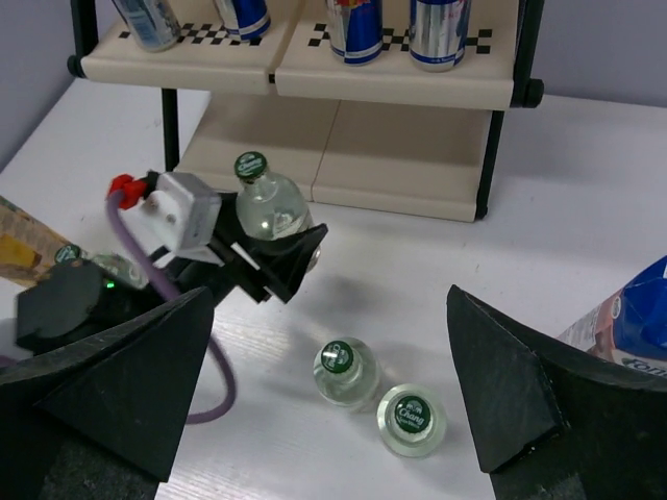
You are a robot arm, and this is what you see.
Does reaching the green cap at <411, 414> mean moving the hand left or right?
right
Is the can at <355, 20> positioned less than 29 in from the arm's fingertips? Write 1 for yes and 0 for no.
1
How far to go forward till I'm level with the small bottle at <346, 369>, in inches? No need to be exact.
2
The green cap at <411, 414> is how far from the camera, in inches? No need to be exact.
12
